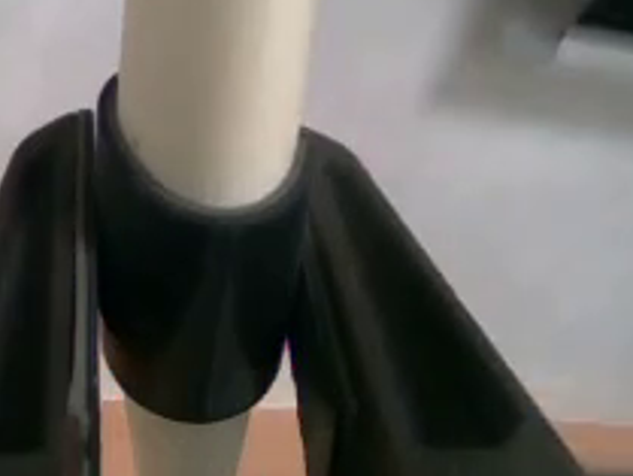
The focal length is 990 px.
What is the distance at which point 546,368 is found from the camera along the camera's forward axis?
3.171ft

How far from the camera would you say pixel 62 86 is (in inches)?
23.78

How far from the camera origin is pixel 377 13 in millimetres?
671

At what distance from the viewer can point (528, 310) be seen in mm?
908

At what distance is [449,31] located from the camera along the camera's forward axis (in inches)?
27.67

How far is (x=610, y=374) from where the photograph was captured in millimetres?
1014

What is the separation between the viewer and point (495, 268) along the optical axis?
0.86 m

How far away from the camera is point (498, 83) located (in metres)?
0.74

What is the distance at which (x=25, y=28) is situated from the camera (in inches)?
22.64
